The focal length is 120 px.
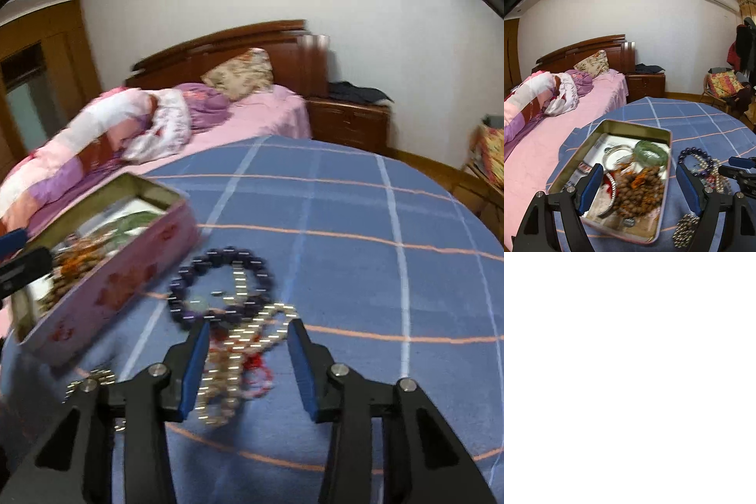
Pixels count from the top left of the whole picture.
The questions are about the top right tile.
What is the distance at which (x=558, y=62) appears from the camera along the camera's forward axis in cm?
152.7

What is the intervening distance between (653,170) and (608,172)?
0.236 feet

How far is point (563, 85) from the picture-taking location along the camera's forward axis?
81.8 centimetres

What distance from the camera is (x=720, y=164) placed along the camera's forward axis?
0.191 metres

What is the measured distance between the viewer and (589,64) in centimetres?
136.6

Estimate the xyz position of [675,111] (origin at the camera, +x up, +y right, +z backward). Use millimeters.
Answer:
(46, 141, -356)

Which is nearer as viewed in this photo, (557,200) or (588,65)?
(557,200)

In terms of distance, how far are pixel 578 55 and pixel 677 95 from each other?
5.793ft

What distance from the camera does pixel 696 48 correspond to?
56.51 inches

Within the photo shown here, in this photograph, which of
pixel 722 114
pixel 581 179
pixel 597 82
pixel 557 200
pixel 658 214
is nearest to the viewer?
pixel 557 200

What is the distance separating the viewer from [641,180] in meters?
0.144

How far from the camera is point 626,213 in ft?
0.440

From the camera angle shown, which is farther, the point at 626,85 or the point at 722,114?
the point at 626,85

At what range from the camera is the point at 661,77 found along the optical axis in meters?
1.438

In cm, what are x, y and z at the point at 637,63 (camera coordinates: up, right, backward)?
(100.5, 10.2, -171.6)

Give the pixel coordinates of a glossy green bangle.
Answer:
(650, 153)

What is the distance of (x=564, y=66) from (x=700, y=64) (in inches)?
89.14

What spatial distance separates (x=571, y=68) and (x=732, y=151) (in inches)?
79.24
